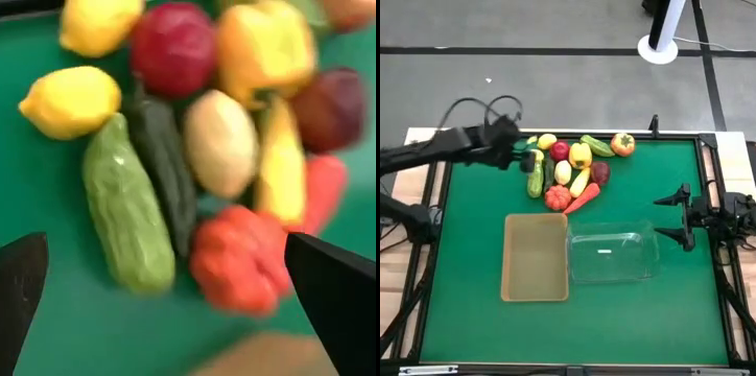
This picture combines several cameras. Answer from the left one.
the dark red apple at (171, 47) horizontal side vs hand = right
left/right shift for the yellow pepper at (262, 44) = 3.1 inches to the right
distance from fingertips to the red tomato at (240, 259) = 5.7 inches
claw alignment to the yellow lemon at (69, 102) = 2.3 inches to the left; 1.4 inches up
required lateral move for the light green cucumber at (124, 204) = left
